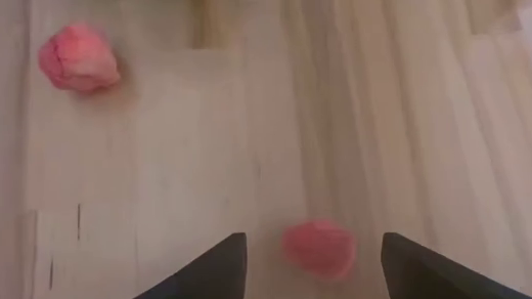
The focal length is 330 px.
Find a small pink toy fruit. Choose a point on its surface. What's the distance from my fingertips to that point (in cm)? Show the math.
Where the fingertips would meet: at (320, 243), depth ≈ 10.9 cm
Small pink toy fruit: at (318, 249), depth ≈ 11.6 cm
Ahead = object depth − fingertip depth = 11.6 − 10.9 = 0.7 cm
Right of the fingertips ≈ 0.0 cm
Down from the fingertips ≈ 0.3 cm
Total distance = √(ahead² + right² + down²) = √(0.7² + 0.0² + 0.3²) = 0.8 cm
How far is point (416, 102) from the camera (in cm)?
14.9
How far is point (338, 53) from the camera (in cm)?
15.2
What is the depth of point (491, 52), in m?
0.157
